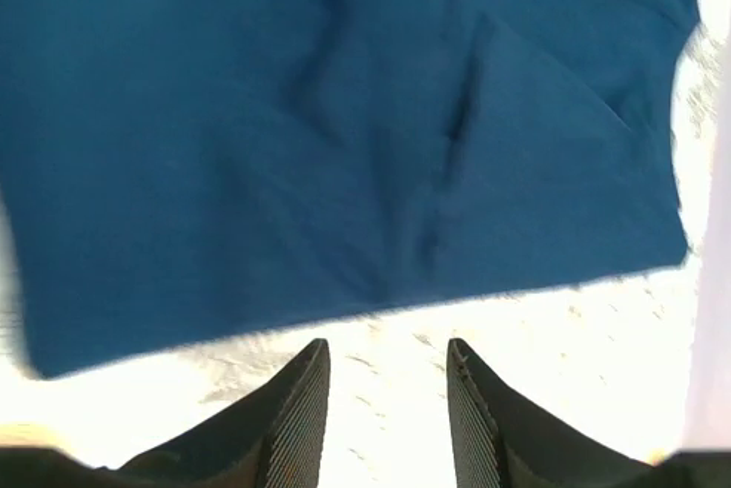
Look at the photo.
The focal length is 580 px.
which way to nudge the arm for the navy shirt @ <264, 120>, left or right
Left.
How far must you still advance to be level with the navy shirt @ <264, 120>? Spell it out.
Fourteen centimetres.
